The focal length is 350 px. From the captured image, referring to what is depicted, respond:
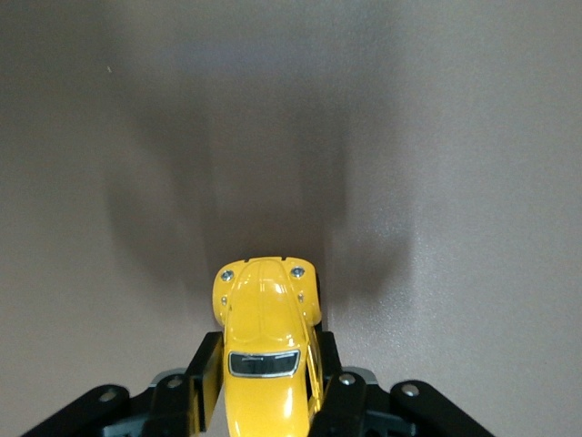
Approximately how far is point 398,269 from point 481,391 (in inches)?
2.77

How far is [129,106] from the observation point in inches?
6.22

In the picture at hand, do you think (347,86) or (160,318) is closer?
(347,86)

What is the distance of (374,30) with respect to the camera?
143mm

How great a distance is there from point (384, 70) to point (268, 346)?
12.0cm

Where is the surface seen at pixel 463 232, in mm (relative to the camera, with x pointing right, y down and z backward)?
(73, 5, -151)

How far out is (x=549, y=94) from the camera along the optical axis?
0.459 feet

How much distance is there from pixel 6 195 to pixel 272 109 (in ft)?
0.449

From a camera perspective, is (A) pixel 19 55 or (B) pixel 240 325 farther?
(A) pixel 19 55

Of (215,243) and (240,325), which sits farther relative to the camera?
(215,243)

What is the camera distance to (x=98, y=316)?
17.5 centimetres

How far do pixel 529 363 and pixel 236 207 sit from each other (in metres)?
0.150

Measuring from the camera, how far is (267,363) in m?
0.130

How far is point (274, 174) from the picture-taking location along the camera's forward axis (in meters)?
0.156

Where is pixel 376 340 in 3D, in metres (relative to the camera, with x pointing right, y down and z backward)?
(0.038, 0.056, -0.162)

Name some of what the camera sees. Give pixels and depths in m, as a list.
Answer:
- car [265, 328]: 0.135 m

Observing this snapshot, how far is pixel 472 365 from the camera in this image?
160 millimetres

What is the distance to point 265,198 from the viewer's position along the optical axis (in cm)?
15.8
